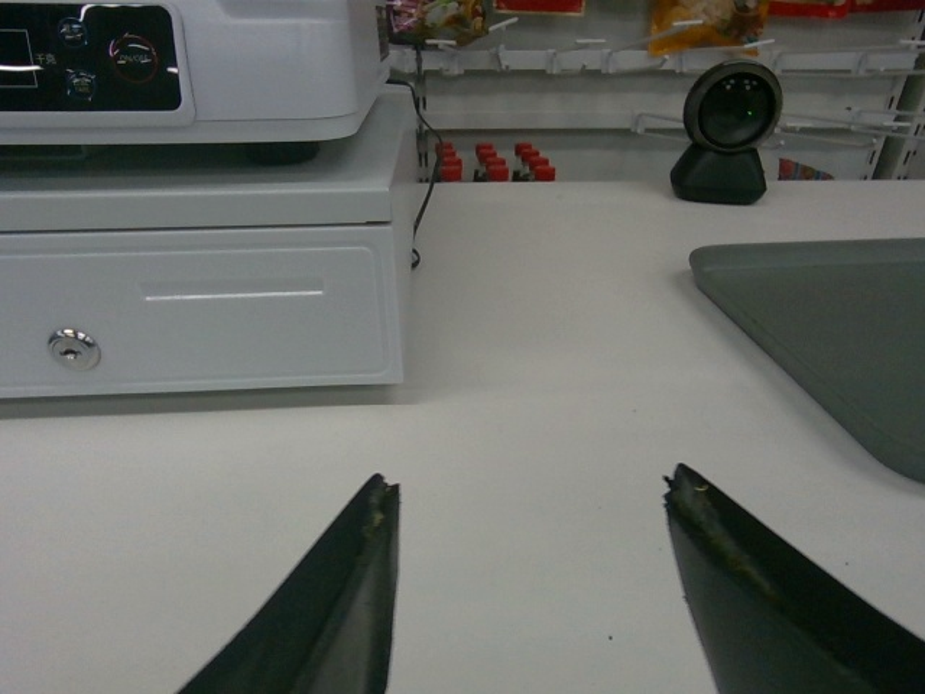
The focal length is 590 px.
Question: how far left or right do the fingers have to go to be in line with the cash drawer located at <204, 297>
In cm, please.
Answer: 12.6 cm to the left.

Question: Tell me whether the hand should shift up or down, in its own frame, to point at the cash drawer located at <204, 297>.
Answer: Down.

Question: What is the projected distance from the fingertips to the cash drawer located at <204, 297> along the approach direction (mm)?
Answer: 162 mm.

